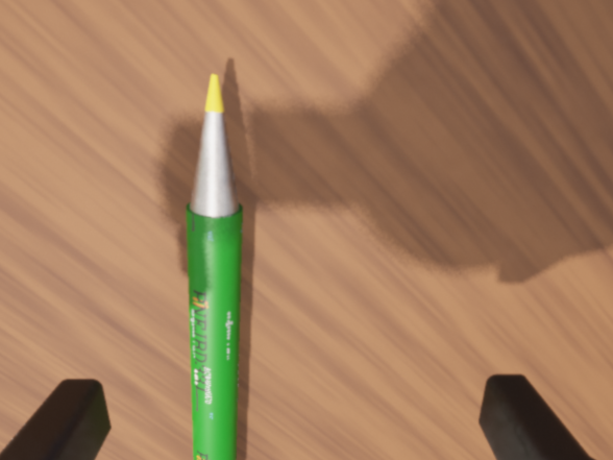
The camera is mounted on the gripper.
point (282, 419) camera depth (centimetres): 15.7
point (397, 378) or the marker at (214, 297) farther away: point (397, 378)
point (387, 344) z distance from camera (centimetres): 14.3
farther from viewpoint point (498, 321) vs point (438, 9): point (498, 321)
estimated depth of point (583, 433) (centimetres): 15.7
depth to point (592, 406) (centimetres): 15.2
true distance point (592, 406) to the marker at (214, 297) (centimetres): 13.5
